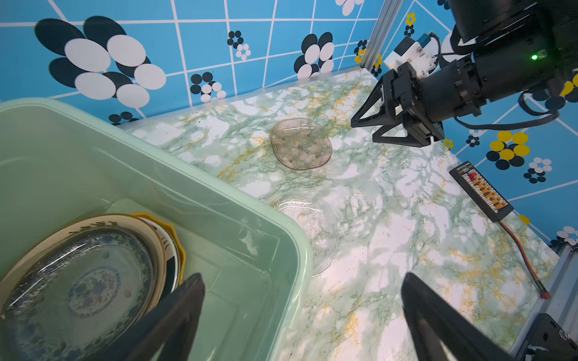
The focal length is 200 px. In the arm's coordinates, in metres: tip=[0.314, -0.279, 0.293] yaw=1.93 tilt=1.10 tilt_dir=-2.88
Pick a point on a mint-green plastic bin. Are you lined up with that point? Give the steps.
Mint-green plastic bin: at (79, 171)
Spot straight below the gripper: (275, 303)
Error right in the picture ≈ -0.274 m
Error up in the picture ≈ 0.146 m
Picture right, in the arm's axes = (cos(yaw), sin(yaw)) = (cos(1.93), sin(1.93)) = (-0.352, 0.936)
Picture up, in the arm's axes = (-sin(yaw), cos(yaw)) = (-0.936, -0.352)
Move = error right × picture right + error up × picture up = -0.274 × (-0.352, 0.936) + 0.146 × (-0.936, -0.352) = (-0.040, -0.308) m
New position = tip + move = (0.314, -0.279) + (-0.040, -0.308) = (0.274, -0.587) m
Distance to move = √((-0.040)² + (-0.308)²) = 0.311 m
Lined up (within 0.02 m)? 0.311 ≥ 0.02, so no
